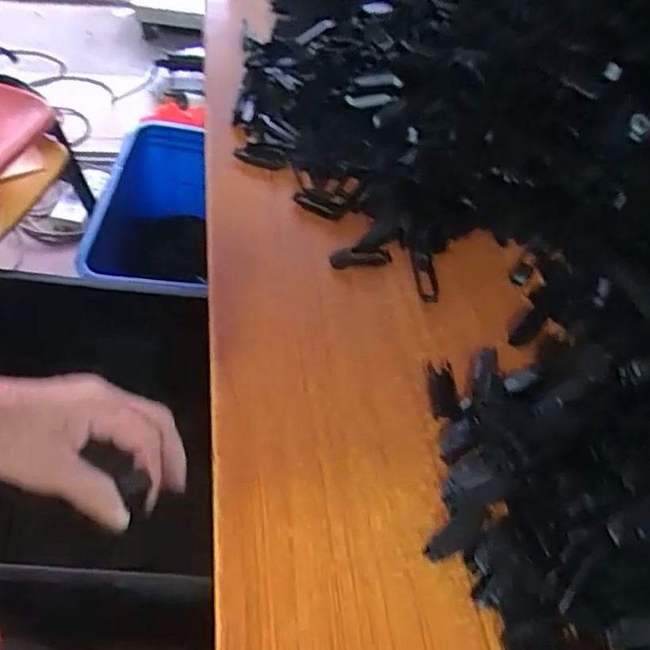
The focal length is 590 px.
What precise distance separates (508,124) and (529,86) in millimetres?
47

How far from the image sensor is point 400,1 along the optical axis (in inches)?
30.89

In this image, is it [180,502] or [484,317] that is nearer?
[484,317]

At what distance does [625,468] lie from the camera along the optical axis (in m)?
0.373

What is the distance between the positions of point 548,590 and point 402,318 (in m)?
0.226

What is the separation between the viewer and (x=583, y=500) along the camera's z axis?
37.0 centimetres

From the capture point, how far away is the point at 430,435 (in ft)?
1.421

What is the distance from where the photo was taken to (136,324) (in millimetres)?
884

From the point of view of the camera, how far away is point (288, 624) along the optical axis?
1.129ft

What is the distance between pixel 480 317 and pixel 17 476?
1.192 ft

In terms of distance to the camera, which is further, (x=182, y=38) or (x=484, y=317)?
(x=182, y=38)

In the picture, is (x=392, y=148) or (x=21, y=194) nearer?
(x=392, y=148)

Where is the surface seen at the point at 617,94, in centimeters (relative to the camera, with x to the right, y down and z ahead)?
(30.6, -24.1, 61.6)

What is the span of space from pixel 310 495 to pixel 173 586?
31.3 centimetres

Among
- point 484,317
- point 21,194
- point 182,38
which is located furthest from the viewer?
point 182,38

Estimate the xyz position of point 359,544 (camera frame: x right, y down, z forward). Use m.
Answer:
(0.022, 0.141, 0.378)

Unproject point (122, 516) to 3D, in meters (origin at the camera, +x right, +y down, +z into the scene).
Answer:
(-0.114, 0.108, 0.331)

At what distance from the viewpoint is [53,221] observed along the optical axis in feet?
4.294

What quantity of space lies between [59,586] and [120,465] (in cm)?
37.5

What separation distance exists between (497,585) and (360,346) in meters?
0.197

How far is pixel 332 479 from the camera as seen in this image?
1.337 feet

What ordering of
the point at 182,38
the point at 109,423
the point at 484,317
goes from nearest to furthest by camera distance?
1. the point at 109,423
2. the point at 484,317
3. the point at 182,38

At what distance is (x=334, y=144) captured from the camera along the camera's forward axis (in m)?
0.606
